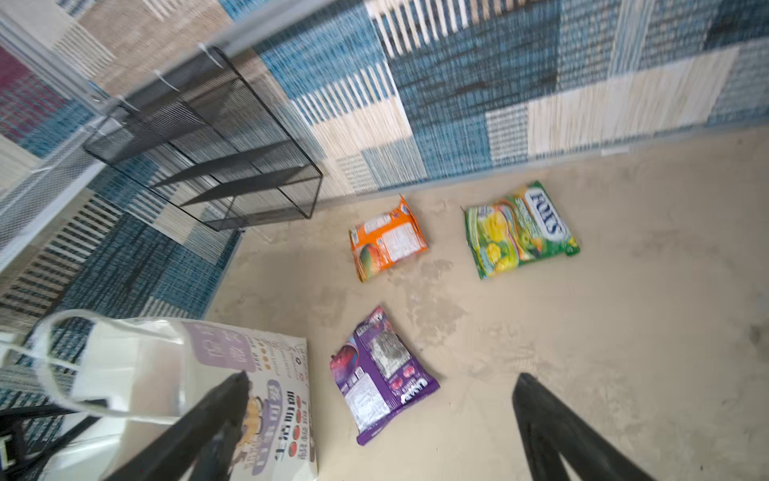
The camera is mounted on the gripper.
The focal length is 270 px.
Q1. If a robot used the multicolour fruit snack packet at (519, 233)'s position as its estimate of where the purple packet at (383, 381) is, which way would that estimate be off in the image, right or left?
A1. right

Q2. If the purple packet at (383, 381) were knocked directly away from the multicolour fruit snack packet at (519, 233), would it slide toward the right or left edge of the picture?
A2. left

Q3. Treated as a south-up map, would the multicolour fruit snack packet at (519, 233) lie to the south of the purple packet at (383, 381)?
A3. yes

